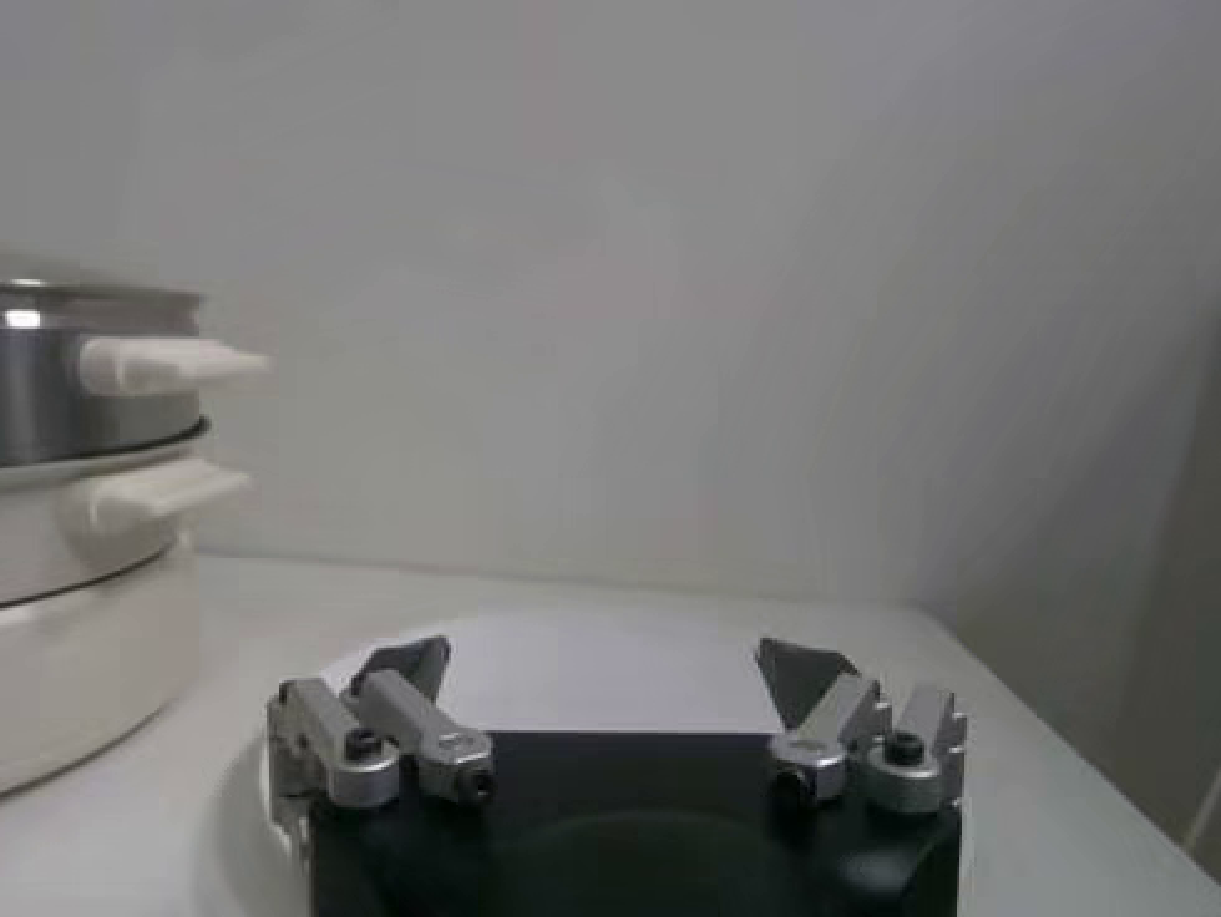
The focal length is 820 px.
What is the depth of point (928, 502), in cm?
66.1
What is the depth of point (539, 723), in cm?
43.8
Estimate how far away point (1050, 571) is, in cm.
66.4
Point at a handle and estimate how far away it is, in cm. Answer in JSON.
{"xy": [123, 502], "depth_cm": 34.6}
